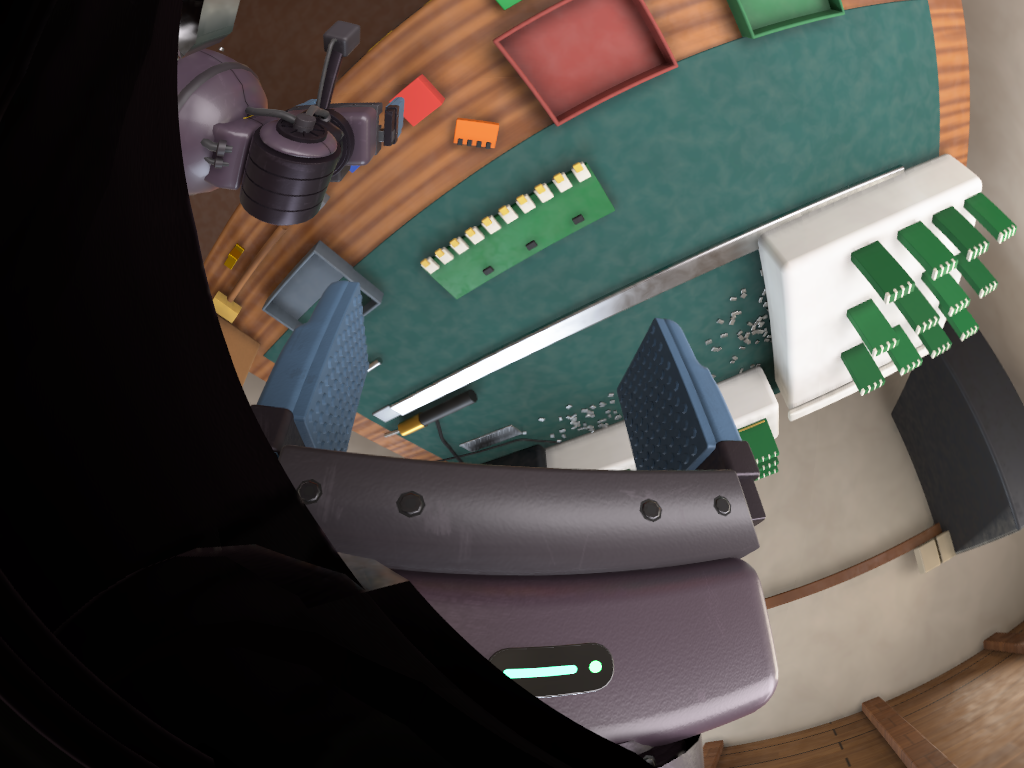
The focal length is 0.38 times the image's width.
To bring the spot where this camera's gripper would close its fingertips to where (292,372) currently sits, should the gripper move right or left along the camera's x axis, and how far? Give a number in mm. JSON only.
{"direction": "left", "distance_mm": 49}

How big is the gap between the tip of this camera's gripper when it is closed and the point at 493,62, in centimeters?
67.9

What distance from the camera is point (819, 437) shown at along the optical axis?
6.645 ft

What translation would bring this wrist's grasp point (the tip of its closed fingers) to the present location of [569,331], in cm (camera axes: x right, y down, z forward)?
(15.9, -12.9, 92.2)

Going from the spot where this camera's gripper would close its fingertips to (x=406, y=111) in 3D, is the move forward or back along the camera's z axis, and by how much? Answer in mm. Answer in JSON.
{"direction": "forward", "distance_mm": 419}

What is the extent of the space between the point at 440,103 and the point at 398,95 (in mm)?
76

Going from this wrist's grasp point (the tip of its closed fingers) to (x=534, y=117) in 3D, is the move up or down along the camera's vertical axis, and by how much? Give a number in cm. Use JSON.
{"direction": "up", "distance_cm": 48.7}

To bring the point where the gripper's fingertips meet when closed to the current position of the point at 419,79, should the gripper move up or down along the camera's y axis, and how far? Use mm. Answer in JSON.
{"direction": "up", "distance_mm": 498}

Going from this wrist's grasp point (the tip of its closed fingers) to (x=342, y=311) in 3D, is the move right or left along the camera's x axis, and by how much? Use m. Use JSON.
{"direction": "left", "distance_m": 0.044}

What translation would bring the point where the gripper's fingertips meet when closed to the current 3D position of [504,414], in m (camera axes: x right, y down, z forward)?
(-0.025, 0.125, 1.281)

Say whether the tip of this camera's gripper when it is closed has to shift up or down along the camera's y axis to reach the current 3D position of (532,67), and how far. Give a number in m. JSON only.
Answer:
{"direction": "up", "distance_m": 0.543}

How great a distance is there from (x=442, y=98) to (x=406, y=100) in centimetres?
6.8

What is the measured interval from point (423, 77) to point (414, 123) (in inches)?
3.58

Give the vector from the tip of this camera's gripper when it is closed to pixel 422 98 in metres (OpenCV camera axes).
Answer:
(-0.151, -0.475, 0.402)

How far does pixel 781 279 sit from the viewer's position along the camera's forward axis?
74.7 cm

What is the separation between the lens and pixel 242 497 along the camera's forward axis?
0.022 meters

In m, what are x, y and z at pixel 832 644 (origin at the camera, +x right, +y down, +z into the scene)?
(1.867, 1.518, 1.356)

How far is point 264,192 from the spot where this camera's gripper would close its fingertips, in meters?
0.225

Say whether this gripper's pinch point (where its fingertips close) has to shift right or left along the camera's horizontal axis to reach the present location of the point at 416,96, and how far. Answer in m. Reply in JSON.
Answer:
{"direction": "left", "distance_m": 0.161}

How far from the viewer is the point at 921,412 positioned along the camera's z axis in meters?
1.270
